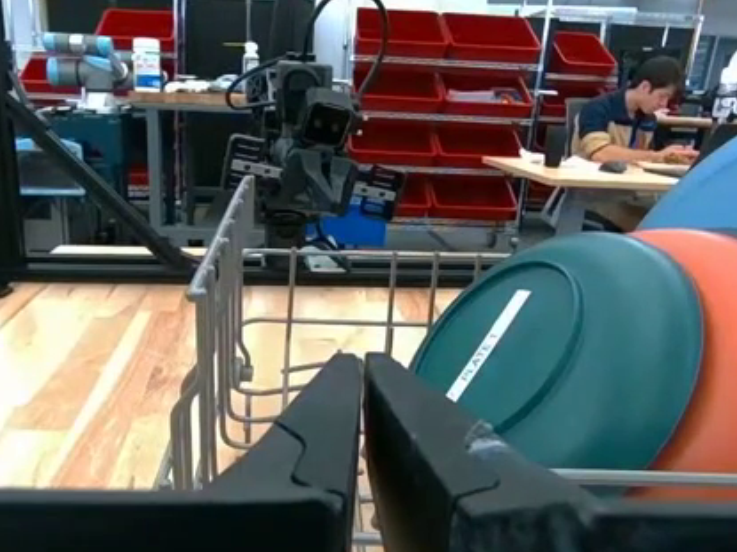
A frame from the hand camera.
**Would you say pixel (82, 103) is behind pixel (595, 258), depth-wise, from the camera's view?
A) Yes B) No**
A

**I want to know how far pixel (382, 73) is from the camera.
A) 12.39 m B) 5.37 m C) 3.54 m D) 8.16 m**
C

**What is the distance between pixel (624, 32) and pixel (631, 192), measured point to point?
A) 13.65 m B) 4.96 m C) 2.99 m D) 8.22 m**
C

